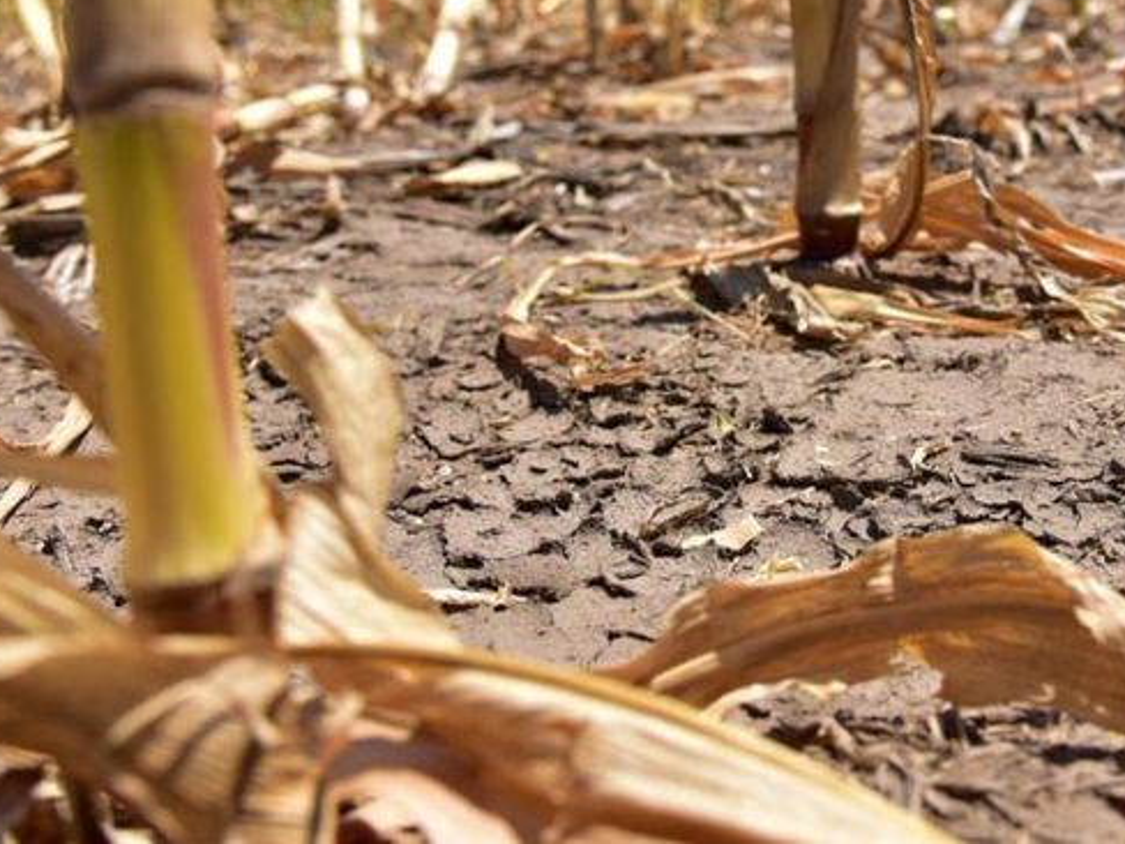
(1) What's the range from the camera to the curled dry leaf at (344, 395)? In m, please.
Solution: It's about 0.415 meters away.
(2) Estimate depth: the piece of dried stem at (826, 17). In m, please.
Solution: 0.807 meters.
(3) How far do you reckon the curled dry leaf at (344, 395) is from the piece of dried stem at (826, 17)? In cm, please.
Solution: Best guess: 42.6 centimeters.
